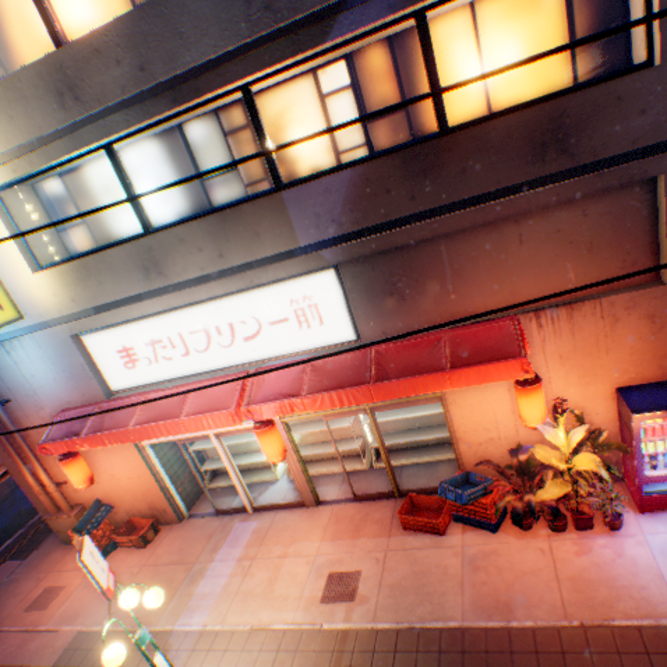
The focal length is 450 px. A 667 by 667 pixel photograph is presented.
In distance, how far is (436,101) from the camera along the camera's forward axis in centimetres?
677

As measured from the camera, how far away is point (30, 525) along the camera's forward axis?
46.6ft

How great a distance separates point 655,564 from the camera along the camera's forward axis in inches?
249

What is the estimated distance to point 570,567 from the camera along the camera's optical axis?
266 inches

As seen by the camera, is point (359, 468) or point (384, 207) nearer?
point (384, 207)

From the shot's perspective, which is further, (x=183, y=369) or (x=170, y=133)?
(x=183, y=369)

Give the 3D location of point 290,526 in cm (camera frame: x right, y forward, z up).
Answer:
(-95, 1000, -445)

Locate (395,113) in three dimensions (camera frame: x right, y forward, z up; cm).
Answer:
(107, 774, 365)

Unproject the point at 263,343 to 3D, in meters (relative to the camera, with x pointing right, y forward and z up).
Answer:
(-1.39, 9.16, -0.25)

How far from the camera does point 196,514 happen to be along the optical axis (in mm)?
11729

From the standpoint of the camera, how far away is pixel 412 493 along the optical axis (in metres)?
9.08

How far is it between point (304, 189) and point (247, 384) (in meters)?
3.90

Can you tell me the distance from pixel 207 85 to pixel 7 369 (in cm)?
813

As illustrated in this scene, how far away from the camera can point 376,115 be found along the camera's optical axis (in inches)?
124

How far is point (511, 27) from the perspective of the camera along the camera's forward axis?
6.90 meters

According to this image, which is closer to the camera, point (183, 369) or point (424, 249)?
point (424, 249)

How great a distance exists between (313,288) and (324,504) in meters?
5.25

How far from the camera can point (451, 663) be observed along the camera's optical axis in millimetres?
6021

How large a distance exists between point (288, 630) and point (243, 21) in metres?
9.68

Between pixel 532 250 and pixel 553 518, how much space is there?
4423 millimetres

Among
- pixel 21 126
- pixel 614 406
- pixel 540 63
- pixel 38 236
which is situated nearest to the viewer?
pixel 540 63

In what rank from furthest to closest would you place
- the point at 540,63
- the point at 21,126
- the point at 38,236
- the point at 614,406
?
1. the point at 38,236
2. the point at 21,126
3. the point at 614,406
4. the point at 540,63

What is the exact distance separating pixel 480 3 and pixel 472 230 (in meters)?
3.24
